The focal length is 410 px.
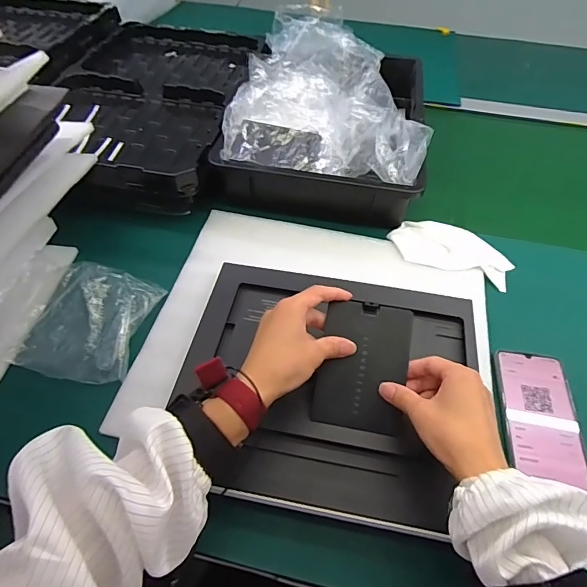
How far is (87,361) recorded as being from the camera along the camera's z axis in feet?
1.44

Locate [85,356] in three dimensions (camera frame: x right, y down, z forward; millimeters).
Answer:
(-222, 67, 440)

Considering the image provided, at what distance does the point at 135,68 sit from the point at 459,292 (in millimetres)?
686

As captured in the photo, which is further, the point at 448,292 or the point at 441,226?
the point at 441,226

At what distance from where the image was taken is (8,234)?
1.396 ft

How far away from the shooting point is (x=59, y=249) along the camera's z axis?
1.718 ft

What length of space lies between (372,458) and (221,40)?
836 millimetres

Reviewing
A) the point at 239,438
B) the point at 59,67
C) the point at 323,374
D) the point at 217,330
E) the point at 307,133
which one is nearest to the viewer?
the point at 239,438

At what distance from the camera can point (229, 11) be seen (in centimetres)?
114.4

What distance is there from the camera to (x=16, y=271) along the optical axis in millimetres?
488

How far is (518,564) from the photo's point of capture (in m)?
0.25

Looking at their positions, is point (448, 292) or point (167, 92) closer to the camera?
point (448, 292)

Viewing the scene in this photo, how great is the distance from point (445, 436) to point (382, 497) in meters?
0.09

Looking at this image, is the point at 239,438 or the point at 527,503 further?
the point at 239,438

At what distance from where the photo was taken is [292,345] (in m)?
0.34

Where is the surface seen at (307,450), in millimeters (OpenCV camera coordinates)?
(13, 143, 375)

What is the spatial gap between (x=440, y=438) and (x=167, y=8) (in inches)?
49.58

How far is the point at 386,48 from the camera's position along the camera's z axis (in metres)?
0.98

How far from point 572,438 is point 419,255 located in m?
0.26

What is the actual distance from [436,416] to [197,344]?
0.24 metres

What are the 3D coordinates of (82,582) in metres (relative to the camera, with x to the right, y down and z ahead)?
(-0.117, 0.160, 0.228)

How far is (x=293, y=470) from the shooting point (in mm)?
361

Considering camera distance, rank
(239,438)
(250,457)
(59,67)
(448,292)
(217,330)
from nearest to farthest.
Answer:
(239,438), (250,457), (217,330), (448,292), (59,67)
